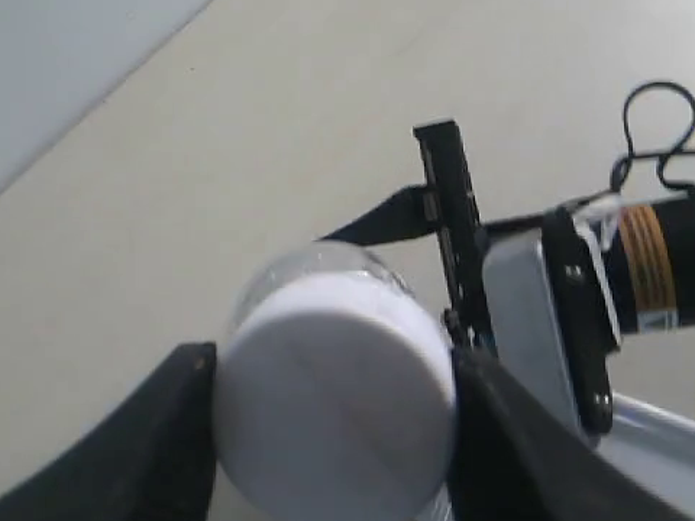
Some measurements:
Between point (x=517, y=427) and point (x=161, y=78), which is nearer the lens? point (x=517, y=427)
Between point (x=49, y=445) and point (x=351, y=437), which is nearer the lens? point (x=351, y=437)
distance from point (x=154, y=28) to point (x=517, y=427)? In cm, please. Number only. 46.5
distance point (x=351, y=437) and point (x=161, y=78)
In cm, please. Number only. 44.5
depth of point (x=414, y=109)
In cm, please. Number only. 47.2
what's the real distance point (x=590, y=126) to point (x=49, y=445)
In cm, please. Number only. 37.6
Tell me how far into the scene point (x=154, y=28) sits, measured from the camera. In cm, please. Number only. 49.0
